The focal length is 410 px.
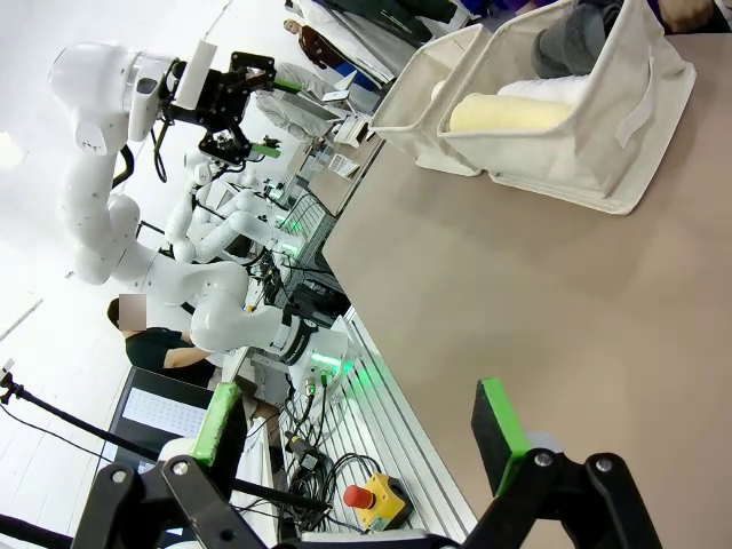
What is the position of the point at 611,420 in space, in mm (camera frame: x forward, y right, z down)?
(284, 198, 112)

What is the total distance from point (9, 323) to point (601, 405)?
4297 millimetres

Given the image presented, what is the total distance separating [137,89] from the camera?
40.4cm

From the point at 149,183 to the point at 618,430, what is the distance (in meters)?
5.05

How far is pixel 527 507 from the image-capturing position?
77 millimetres

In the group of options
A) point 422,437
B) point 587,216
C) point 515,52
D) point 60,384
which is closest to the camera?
point 587,216

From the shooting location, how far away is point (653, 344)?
10.97 inches

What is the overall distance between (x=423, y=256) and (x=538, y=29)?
0.40 meters

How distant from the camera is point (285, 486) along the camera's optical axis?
0.99m

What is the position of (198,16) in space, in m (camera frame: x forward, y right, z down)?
(4.167, -2.128, -3.357)

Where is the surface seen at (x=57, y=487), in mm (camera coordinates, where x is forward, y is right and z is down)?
(1913, -2016, 1336)

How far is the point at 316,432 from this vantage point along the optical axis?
102.1 cm

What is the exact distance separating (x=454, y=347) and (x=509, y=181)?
0.24 m

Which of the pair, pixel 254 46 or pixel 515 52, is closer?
pixel 515 52

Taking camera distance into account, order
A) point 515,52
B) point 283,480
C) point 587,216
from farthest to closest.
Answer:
point 283,480 > point 515,52 > point 587,216

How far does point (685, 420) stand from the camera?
226 mm

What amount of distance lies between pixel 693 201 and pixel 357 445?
2.505ft

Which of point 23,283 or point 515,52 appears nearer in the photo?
point 515,52

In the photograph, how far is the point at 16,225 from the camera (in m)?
3.65

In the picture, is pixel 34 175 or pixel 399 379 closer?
pixel 399 379

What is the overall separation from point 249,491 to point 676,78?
89.7cm

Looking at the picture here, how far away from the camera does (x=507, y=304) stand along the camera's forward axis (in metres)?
0.46

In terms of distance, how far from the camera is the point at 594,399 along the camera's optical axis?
307 mm
